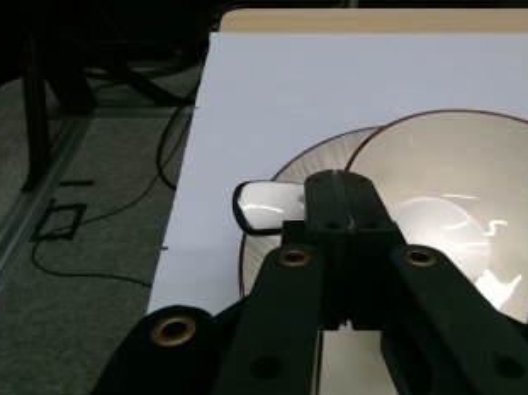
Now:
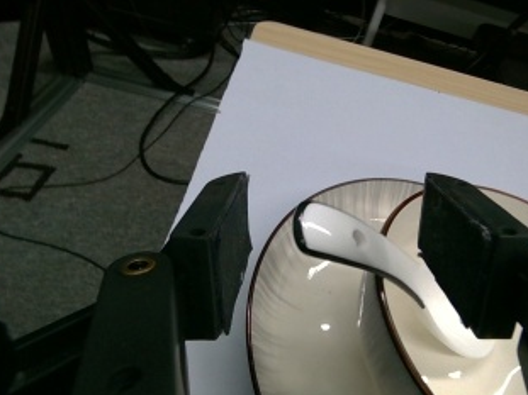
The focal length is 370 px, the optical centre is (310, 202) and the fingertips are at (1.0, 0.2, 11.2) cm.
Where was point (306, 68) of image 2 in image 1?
[276, 45]
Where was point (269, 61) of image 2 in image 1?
[240, 49]
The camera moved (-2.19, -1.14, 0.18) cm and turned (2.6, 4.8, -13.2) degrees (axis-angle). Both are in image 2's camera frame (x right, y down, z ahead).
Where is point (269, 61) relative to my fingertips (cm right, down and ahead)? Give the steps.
Match in image 1: (240, 49)
Lens distortion: small
Corrected for the turn = (240, 49) rotated by (-2.6, -4.8, 13.2) degrees = (244, 51)
Disparity in x = 244 - 269 = -25 px
Pixels from centre = 244 - 310 = -66 px
Depth = (focal length * move right - pixels from centre * move ahead) / disparity = (370 * (-2.19) - (-66) * 0.18) / (-25) = (-810.3 - (-11.88)) / (-25) = -798.42 / (-25) = 31.9 cm
Right of the camera = (x - centre x) * depth / focal length = (269 - 310) * 31.9 / 370 = -3.5 cm
Down from the camera = (y - centre y) * depth / focal length = (61 - 202) * 31.9 / 370 = -12.2 cm
Offset = (right, down, depth) - fingertips = (-3.5, -12.2, 31.9) - (1.0, 0.2, 11.2) = (-4.5, -12.4, 20.7) cm
Would closing now pinch that exact spot? no
